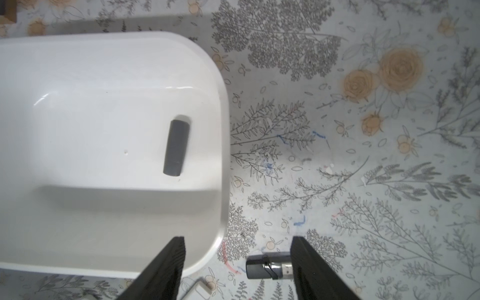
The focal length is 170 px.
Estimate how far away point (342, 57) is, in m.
0.166
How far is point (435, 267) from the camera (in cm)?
17.1
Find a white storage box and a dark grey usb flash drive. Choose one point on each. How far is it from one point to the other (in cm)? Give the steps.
White storage box: pixel (104, 85), depth ≈ 18.3 cm
Dark grey usb flash drive: pixel (175, 147), depth ≈ 17.4 cm
Difference across the image ≈ 10.3 cm
Depth difference = 18.3 - 17.4 = 0.9 cm
Total distance = sqrt(difference across the image^2 + depth difference^2) = sqrt(10.3^2 + 0.9^2) = 10.3 cm
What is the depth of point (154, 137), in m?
0.181
